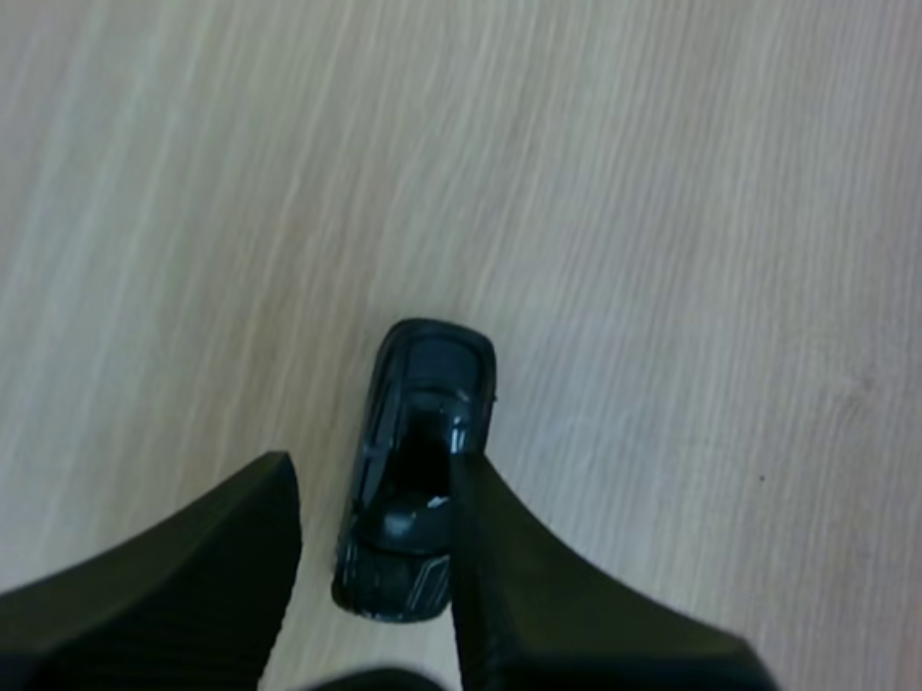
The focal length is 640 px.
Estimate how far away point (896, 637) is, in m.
0.18
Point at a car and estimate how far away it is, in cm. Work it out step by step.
Pixel: (418, 398)
Edges: (384, 619), (447, 323)
Size in pixels = √((447 - 384)² + (619 - 323)²) = 303 px
True size ≈ 6.7 cm
Distance from the camera = focal length × true size / size in pixels = 640 × 6.7 / 303 = 14.2 cm
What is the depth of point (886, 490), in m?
0.18
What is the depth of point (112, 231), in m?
0.14
